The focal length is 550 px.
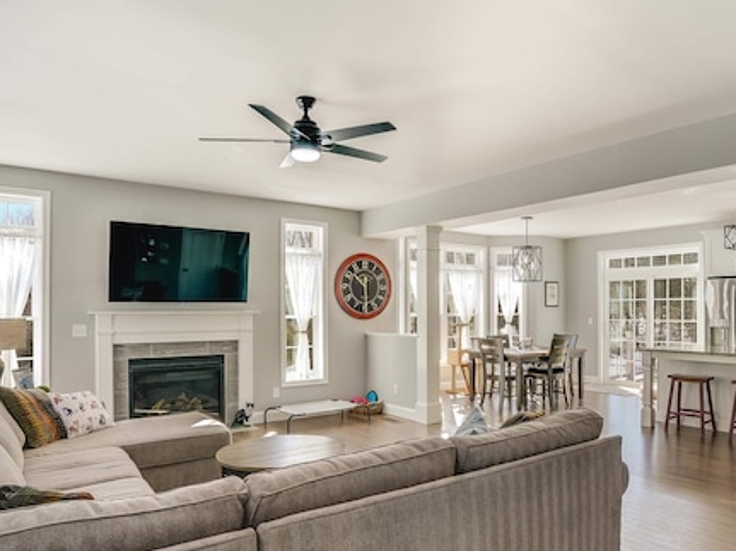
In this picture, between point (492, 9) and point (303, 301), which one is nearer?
point (492, 9)

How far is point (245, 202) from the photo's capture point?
6.63 meters

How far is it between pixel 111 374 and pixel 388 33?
458 cm

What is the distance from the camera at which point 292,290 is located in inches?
274

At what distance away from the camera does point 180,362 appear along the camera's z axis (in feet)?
20.0

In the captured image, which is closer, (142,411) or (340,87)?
(340,87)

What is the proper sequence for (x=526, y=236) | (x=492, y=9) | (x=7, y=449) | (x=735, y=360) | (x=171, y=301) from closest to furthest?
(x=492, y=9), (x=7, y=449), (x=735, y=360), (x=171, y=301), (x=526, y=236)

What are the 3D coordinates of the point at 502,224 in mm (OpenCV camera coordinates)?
(2049, -767, 8121)

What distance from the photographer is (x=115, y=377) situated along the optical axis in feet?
18.9

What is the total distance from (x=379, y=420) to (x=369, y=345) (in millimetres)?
1106

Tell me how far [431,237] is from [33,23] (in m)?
4.33

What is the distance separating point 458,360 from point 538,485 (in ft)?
22.5

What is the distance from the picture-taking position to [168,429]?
4.06 meters

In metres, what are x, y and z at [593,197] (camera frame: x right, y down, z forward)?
(1.92, -0.67, 4.50)

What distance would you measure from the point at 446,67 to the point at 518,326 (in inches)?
287

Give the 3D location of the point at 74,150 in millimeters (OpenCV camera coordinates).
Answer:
(-2396, -1020, 4880)

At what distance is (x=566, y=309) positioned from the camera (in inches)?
389

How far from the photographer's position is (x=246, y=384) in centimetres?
644

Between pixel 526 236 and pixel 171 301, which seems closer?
pixel 171 301

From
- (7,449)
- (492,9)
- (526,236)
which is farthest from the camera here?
(526,236)

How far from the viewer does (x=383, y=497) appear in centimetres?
178

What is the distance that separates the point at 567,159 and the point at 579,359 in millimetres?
3960

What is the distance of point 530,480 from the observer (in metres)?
2.08
